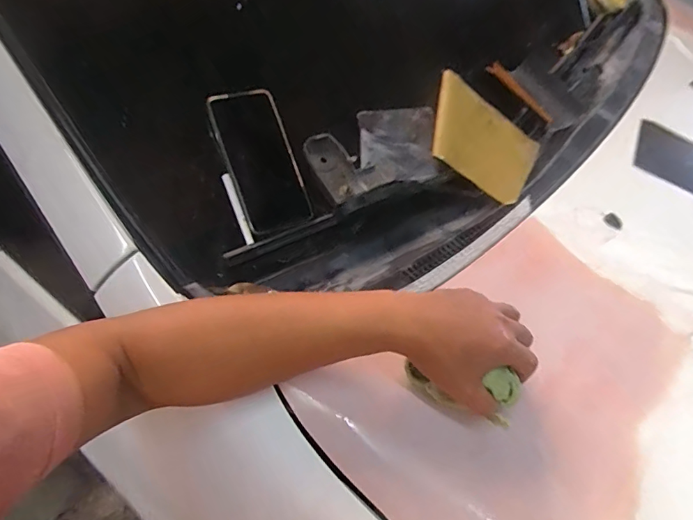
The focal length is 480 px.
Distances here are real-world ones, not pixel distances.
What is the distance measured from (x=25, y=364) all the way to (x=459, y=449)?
0.381 metres

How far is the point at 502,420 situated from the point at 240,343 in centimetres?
26.1

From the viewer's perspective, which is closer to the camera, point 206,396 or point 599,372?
point 206,396

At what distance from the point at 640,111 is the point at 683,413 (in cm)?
54.4

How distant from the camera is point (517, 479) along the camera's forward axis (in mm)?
463

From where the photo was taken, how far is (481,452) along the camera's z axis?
473 millimetres

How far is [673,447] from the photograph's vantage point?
1.662 feet

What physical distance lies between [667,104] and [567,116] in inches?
9.04

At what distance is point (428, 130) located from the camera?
0.682 m

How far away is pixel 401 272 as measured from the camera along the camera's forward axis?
1.818ft

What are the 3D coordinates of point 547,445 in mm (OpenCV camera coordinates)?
(198, 182, 470)

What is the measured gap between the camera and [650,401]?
51.0 centimetres

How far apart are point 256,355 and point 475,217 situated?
38.8 centimetres

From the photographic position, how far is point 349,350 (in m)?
0.409

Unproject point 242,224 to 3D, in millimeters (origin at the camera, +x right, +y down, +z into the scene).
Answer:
(-115, -39, 525)

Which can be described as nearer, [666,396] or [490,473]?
[490,473]

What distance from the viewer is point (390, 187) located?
0.596 meters

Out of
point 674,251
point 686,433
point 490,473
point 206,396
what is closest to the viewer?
point 206,396

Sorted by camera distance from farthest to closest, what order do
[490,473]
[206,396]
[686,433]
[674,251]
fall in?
[674,251] → [686,433] → [490,473] → [206,396]

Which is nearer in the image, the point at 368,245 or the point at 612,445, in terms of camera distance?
the point at 612,445

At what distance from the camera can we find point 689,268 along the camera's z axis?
2.071ft

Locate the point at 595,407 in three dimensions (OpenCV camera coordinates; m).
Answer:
(0.257, 0.153, 0.495)

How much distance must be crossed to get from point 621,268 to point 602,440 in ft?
0.792
